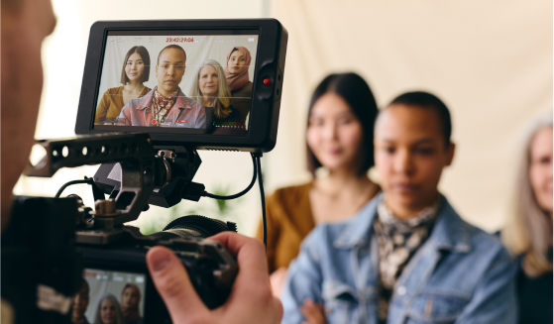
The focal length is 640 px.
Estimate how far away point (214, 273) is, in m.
0.37
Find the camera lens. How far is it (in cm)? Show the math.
Pixel: (194, 228)
Endpoints: (149, 235), (235, 224)
Apparent size = sqrt((235 - 149)**2 + (235 - 224)**2) = 87 px
Physical size ~ 6.5 cm
Distance = focal length * physical size / apparent size = 640 * 6.5 / 87 = 47.8 cm
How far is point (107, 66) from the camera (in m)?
0.51
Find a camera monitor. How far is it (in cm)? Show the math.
Pixel: (186, 82)
Endpoints: (83, 80), (281, 84)
Apparent size = sqrt((281 - 83)**2 + (84 - 80)**2) = 198 px
Physical size ~ 15.3 cm
Distance = focal length * physical size / apparent size = 640 * 15.3 / 198 = 49.5 cm
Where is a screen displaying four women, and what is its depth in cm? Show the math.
Pixel: (205, 89)
Endpoints: (108, 89), (251, 91)
Apparent size = sqrt((251 - 108)**2 + (91 - 89)**2) = 143 px
Physical size ~ 10.9 cm
Distance = focal length * physical size / apparent size = 640 * 10.9 / 143 = 48.8 cm
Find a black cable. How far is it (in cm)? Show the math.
Pixel: (263, 202)
Endpoints: (259, 155), (266, 252)
Apparent size = sqrt((266 - 259)**2 + (252 - 155)**2) = 97 px
Physical size ~ 7.7 cm
Distance = focal length * physical size / apparent size = 640 * 7.7 / 97 = 50.8 cm
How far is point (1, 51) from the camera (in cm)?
28.2
